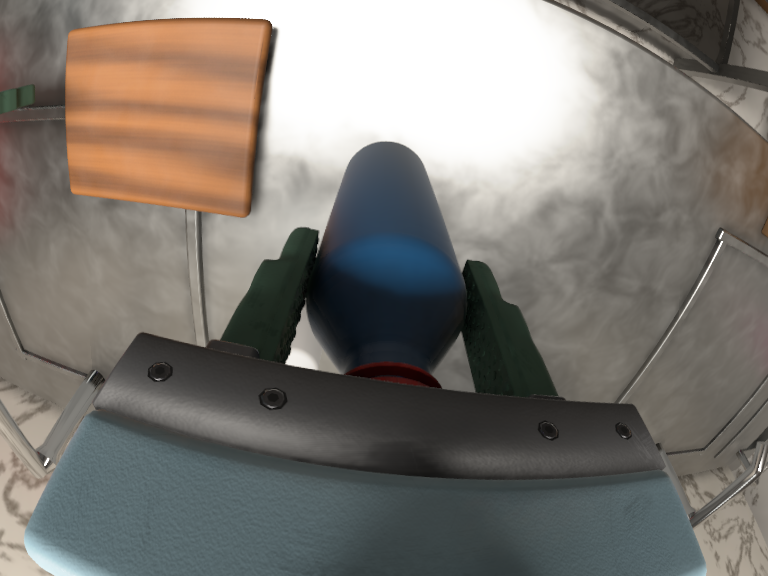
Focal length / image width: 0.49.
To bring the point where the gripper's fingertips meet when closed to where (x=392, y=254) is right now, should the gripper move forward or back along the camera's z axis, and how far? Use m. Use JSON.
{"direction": "back", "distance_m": 0.036}

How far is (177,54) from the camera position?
26.7 centimetres

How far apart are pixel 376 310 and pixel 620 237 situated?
41.6 centimetres

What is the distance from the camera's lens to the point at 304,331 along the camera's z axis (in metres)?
0.359

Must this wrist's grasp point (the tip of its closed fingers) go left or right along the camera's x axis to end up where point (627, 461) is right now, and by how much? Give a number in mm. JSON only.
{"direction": "right", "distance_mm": 46}

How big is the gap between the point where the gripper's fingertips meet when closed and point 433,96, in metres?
0.245

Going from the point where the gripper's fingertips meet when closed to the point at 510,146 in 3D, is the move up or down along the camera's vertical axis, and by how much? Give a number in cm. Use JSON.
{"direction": "up", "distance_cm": 13.3}

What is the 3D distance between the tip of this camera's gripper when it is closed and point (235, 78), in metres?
0.261

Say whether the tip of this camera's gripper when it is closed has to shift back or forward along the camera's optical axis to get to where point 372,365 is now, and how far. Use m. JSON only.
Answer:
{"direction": "back", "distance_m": 0.060}

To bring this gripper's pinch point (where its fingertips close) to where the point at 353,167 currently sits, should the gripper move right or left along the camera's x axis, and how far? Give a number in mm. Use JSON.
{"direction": "left", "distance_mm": 20}

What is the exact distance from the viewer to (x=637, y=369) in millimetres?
522

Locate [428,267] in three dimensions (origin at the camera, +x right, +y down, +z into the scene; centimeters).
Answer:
(1.4, -0.6, 11.8)

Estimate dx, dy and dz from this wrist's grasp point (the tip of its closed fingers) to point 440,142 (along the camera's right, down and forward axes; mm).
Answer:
(53, -133, 194)

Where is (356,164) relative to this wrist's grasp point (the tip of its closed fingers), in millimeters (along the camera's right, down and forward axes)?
(-19, -64, 63)

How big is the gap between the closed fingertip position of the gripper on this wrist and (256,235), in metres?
0.292

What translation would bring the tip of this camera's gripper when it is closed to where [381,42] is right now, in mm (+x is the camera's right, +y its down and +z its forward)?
(-5, -216, 142)

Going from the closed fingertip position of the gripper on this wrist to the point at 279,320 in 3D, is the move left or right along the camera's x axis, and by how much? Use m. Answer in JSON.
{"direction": "left", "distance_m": 0.029}

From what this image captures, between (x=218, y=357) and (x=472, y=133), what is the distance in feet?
1.127

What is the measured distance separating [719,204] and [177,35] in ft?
2.199

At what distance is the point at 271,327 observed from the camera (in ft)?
0.300
